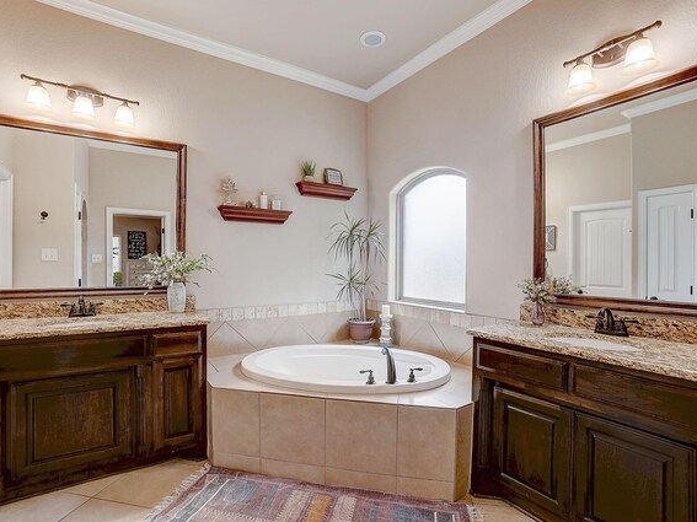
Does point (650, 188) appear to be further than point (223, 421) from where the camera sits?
No

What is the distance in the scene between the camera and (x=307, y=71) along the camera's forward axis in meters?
3.52

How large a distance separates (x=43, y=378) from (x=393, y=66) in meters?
3.38

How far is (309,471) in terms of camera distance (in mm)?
2294

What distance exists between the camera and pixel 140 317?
8.45ft

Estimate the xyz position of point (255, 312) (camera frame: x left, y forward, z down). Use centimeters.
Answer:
(79, 332, 44)

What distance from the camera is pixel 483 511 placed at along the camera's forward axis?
204 cm

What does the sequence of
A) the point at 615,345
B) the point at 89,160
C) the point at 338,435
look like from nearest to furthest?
the point at 615,345
the point at 338,435
the point at 89,160

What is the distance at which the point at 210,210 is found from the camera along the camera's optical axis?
3143 mm

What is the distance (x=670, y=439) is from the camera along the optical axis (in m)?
1.47

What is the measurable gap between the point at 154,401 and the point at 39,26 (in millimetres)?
2543

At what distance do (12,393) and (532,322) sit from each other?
2.91m

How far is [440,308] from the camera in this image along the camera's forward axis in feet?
10.5

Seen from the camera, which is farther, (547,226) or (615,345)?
(547,226)

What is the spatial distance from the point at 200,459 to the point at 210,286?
4.08ft

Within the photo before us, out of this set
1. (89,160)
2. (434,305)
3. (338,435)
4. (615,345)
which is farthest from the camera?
(434,305)

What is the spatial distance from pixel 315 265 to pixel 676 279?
2.58 metres

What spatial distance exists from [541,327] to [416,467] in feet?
3.53

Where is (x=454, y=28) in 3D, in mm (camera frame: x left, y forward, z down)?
(-778, 2896, -1710)

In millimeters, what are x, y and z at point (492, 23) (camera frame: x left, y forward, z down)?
(-999, 2735, -1649)

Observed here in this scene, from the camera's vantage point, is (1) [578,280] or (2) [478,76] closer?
(1) [578,280]

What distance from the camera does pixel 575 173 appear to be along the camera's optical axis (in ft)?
7.55

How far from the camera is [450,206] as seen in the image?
329 centimetres
